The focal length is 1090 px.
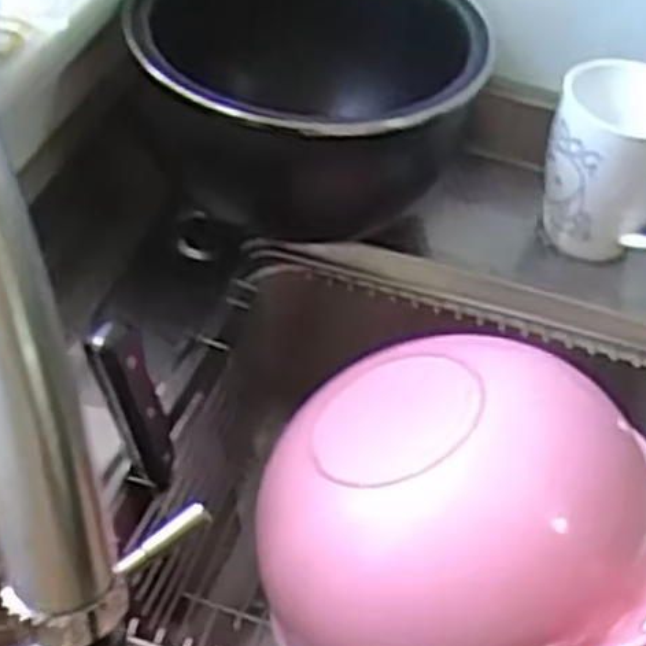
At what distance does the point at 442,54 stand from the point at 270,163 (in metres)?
0.202

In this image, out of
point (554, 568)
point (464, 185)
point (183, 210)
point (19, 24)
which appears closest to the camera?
point (554, 568)

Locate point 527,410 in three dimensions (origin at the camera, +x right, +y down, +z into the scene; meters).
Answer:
(0.114, 0.049, 0.608)

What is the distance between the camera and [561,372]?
0.633 meters

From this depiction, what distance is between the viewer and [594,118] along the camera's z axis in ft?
2.214

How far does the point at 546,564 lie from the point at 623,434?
0.112m

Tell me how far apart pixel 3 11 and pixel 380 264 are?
0.280m

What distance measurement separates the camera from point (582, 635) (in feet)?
1.781

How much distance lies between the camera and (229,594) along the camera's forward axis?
0.765 meters

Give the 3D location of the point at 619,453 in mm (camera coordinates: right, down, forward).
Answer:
(172, 76, 628)

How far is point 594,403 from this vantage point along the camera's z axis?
636 millimetres

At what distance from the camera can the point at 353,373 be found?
62.1cm

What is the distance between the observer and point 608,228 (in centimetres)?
72.2

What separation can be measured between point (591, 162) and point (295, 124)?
0.196 m

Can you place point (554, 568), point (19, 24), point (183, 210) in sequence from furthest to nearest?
1. point (183, 210)
2. point (19, 24)
3. point (554, 568)

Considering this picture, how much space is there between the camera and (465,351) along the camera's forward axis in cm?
61.7

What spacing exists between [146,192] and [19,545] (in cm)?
52.0

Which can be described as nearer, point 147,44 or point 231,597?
point 147,44

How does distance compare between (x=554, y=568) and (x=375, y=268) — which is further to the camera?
(x=375, y=268)

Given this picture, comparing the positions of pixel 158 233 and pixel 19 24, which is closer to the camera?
pixel 19 24

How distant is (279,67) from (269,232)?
0.521 ft

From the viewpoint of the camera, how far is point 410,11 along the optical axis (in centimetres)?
75.0

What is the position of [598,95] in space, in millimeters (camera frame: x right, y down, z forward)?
(166, -136, 678)
